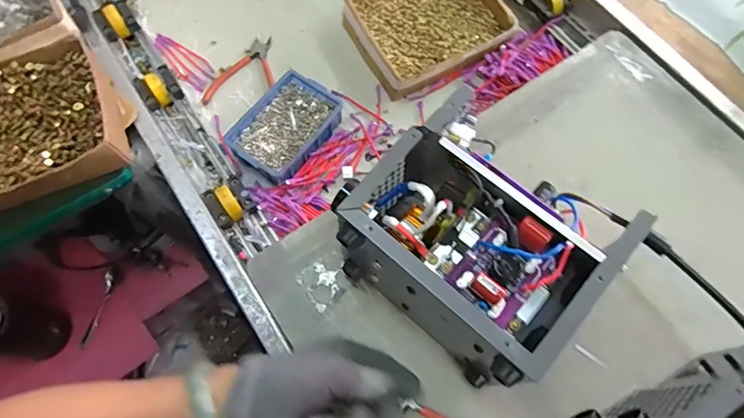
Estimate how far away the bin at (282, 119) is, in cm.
65.1
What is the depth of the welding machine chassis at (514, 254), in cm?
46.0
